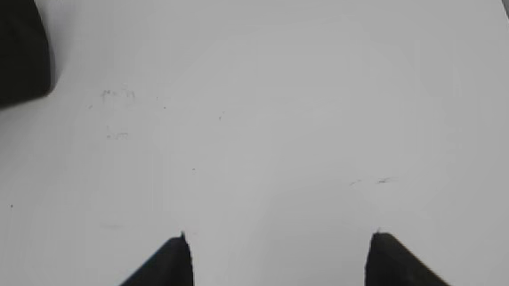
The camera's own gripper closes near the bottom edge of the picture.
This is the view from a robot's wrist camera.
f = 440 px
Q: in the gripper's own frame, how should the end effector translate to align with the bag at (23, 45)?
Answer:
Go 22.6 centimetres to the left and 2.0 centimetres up.
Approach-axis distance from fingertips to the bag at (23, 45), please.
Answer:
About 31.7 centimetres, forward only.
